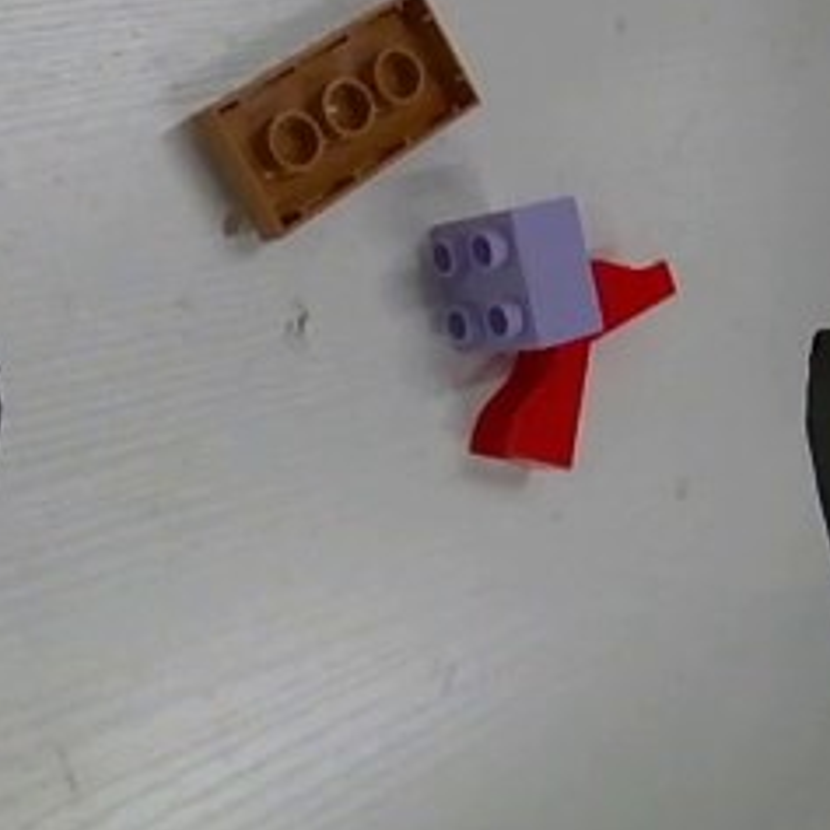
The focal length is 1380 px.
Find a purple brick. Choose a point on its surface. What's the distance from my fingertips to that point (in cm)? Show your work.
Where the fingertips would meet: pixel (390, 362), depth ~ 14.9 cm
Purple brick: pixel (509, 271), depth ~ 30.5 cm
Forward = object depth - fingertip depth = 30.5 - 14.9 = 15.6 cm
Right of the fingertips ~ 2.0 cm
Down from the fingertips ~ -0.3 cm
Distance = sqrt(forward**2 + right**2 + down**2) = sqrt(15.6**2 + 2.0**2 + (-0.3)**2) = 15.7 cm
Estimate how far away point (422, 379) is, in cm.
32.0
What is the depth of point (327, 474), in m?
0.303
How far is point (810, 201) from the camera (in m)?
0.404
